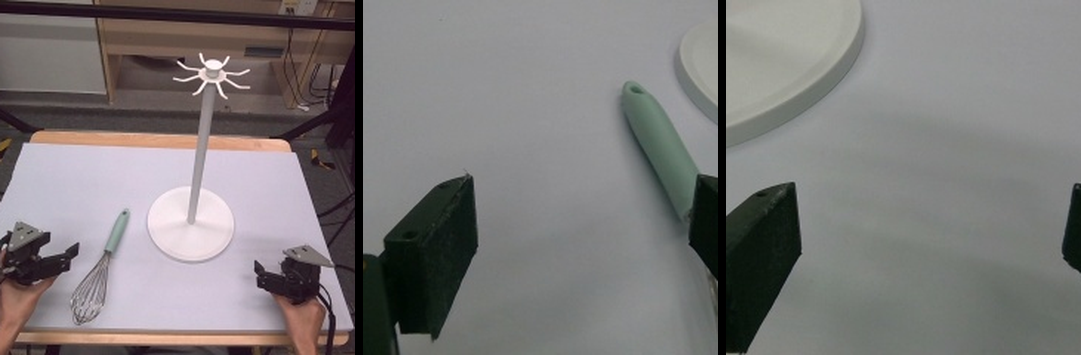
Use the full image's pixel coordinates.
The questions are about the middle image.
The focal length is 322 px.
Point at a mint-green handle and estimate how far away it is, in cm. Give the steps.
Pixel: (662, 148)
Opposite edges: (647, 157), (681, 139)
Size in pixels = √((681 - 647)² + (157 - 139)²) = 38 px
Physical size ≈ 2.3 cm
Distance from the camera = focal length · physical size / size in pixels = 322 · 2.3 / 38 = 19.5 cm
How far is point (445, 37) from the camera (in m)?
0.287
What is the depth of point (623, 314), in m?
0.154
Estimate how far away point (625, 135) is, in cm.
22.9
